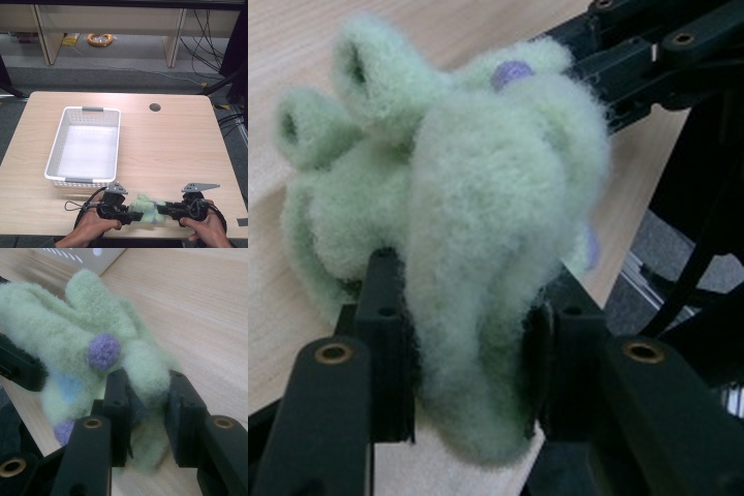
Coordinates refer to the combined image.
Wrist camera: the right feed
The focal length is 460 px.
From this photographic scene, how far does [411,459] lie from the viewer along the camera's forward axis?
113mm

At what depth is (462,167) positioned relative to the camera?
0.210 ft

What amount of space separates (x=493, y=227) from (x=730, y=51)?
104mm

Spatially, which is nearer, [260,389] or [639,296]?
[260,389]

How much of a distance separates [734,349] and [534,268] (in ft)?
1.17

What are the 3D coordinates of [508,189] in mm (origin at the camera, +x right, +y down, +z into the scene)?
(2, -8, 65)

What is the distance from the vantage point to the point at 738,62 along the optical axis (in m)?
0.13

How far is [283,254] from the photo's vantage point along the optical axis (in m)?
0.11

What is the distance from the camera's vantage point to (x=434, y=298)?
2.75 inches

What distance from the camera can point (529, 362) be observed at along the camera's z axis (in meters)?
0.08

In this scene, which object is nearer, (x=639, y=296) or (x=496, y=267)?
(x=496, y=267)

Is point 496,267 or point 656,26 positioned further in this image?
point 656,26

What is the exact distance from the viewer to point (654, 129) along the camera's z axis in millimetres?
266

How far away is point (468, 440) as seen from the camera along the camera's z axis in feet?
0.25

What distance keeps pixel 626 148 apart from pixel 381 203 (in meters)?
0.19

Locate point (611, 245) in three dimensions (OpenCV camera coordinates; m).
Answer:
(0.047, -0.001, 0.200)

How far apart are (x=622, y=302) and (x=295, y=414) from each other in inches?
47.38
